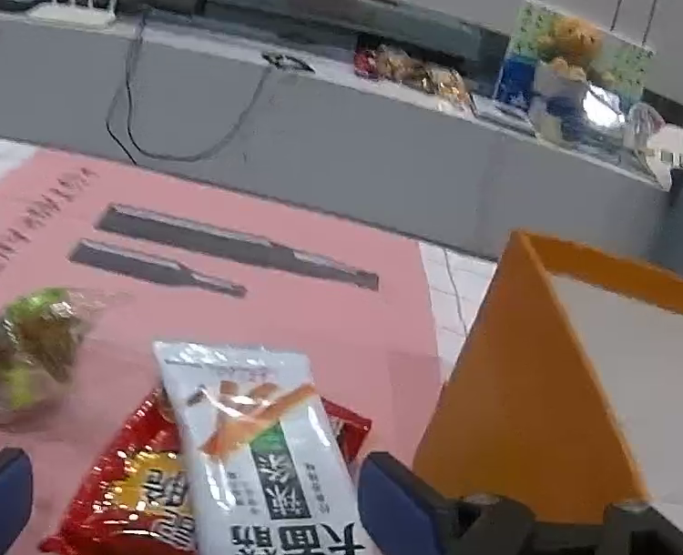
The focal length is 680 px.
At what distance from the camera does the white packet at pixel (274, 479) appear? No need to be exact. Roughly 8 inches.
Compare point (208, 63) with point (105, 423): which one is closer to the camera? Point (105, 423).
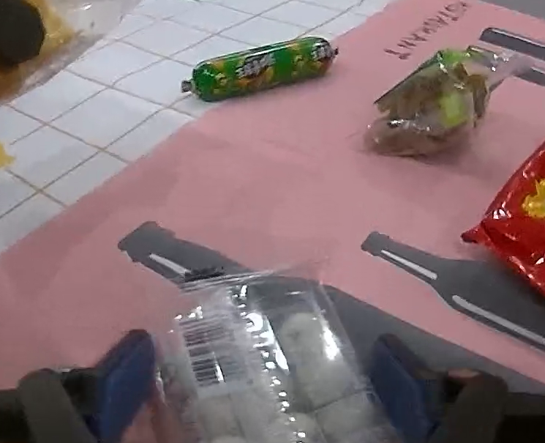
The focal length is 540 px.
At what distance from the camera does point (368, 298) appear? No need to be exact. Roughly 7 inches.
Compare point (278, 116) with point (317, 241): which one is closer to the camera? Point (317, 241).
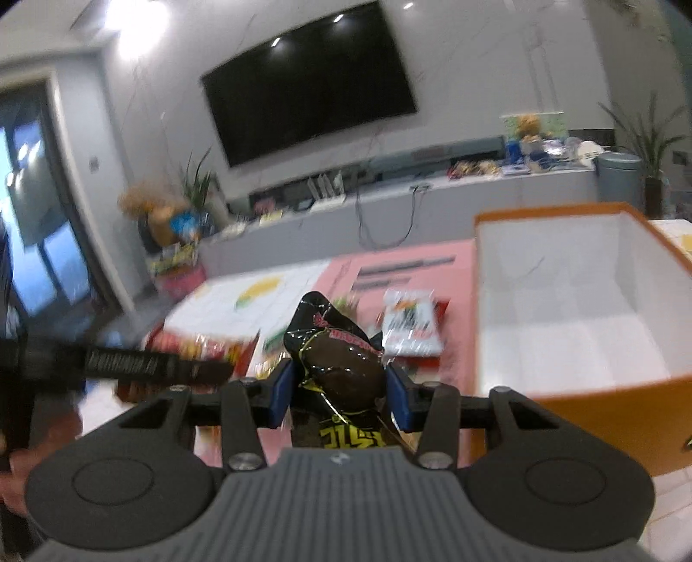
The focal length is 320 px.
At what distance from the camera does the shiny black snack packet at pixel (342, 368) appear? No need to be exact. Roughly 5 inches.
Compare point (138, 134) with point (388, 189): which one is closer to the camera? Point (388, 189).
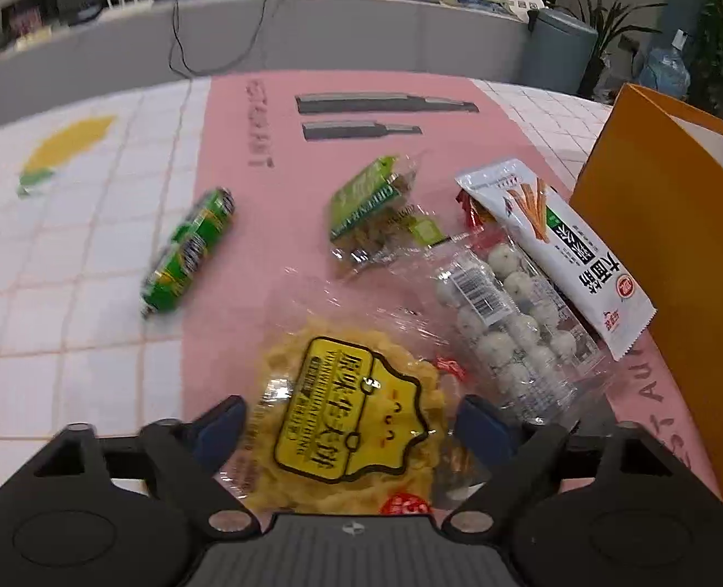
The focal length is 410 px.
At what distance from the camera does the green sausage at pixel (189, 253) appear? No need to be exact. Roughly 8 inches.
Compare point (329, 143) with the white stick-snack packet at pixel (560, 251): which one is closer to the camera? The white stick-snack packet at pixel (560, 251).
